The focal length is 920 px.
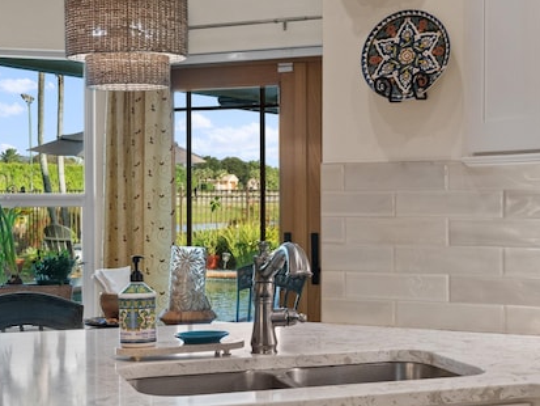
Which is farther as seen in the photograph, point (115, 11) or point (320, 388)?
point (115, 11)

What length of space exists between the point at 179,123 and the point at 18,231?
118 centimetres

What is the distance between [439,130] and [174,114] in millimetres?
3365

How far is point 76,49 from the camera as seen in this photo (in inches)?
137

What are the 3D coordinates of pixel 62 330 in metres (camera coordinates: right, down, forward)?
(-0.62, 0.38, 2.76)

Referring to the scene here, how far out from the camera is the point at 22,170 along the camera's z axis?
5.61 metres

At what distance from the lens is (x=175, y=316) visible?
12.0 feet

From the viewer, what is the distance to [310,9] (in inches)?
206

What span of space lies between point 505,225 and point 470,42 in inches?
20.5

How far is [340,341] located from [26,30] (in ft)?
12.3

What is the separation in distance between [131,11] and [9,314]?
3.94 feet

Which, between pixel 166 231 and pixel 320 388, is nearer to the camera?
pixel 320 388

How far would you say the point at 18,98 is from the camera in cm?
563

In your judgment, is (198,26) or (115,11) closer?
(115,11)

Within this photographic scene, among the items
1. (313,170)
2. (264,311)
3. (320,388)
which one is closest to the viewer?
(320,388)

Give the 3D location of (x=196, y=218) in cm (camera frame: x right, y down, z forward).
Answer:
(-45, 9, 569)

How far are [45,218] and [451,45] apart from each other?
364 cm

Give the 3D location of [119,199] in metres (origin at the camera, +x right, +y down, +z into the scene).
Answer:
(-0.93, -0.02, 5.68)

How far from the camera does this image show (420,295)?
2.67 m

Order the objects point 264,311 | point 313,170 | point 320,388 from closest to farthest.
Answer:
point 320,388 < point 264,311 < point 313,170

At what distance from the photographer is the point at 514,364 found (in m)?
2.12

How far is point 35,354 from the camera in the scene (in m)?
2.25

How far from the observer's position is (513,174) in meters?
2.54
